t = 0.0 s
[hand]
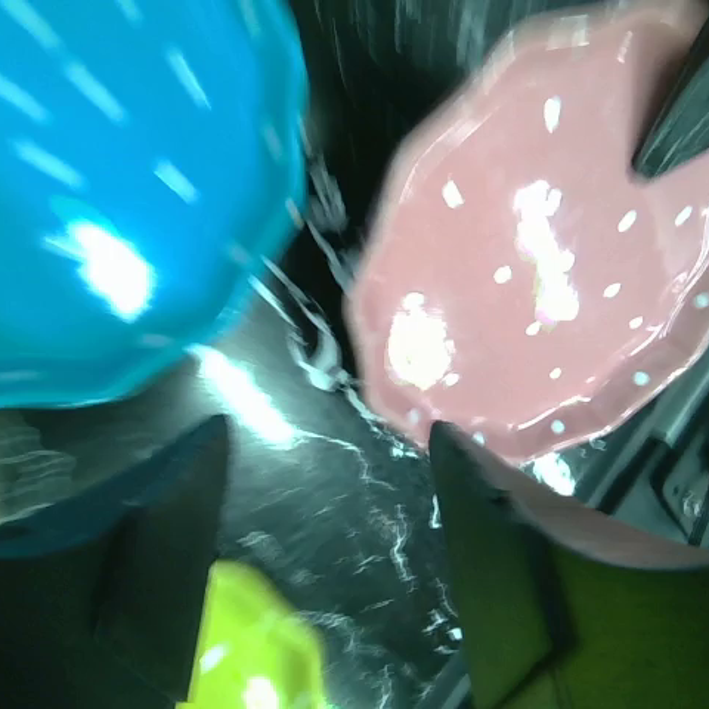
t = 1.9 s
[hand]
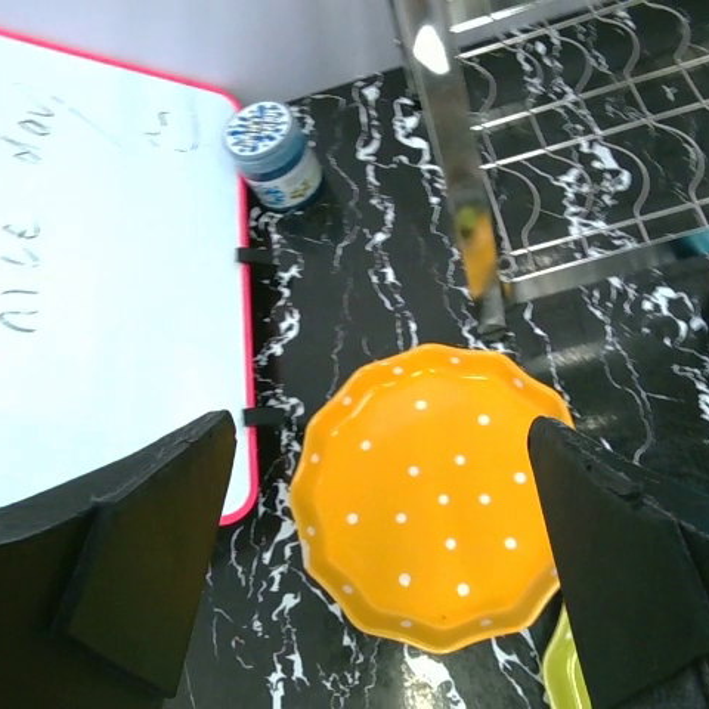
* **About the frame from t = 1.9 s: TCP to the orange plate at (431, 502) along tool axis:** 9.2 centimeters.
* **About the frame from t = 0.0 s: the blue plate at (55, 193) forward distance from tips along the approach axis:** 8.1 centimeters.
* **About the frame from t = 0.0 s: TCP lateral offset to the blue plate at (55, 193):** 9.1 centimeters to the left.
